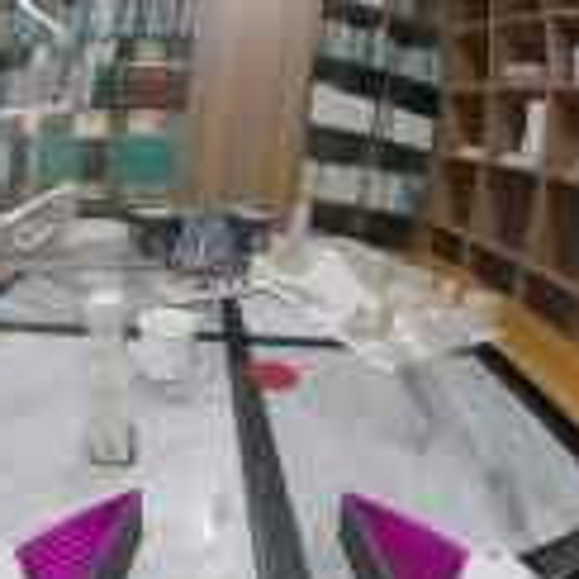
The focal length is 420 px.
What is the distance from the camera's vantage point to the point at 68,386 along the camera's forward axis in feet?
1.823

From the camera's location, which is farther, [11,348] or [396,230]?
[396,230]

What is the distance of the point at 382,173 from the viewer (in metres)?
2.728

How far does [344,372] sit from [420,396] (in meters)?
0.148

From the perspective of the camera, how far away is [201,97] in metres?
2.292

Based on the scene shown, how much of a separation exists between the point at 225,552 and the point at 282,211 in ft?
7.875

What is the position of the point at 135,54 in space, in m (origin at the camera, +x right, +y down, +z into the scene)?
(-0.918, -1.539, 2.205)

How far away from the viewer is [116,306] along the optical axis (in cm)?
38.6

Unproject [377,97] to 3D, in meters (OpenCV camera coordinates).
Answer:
(0.643, -1.366, 2.666)

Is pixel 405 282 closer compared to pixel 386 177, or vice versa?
pixel 405 282

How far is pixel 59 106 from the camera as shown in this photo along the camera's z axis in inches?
83.68

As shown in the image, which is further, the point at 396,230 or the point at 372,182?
the point at 396,230

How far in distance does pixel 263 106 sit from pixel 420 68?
1.167 meters

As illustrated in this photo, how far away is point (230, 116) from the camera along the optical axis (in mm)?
2367

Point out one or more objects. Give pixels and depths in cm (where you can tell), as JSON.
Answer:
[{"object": "clear plastic bottle", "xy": [102, 377]}, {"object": "small white cup", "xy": [168, 353], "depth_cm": 59.7}]

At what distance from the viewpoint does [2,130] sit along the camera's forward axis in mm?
2065

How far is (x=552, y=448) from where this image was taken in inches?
23.29

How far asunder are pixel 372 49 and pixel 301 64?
522mm
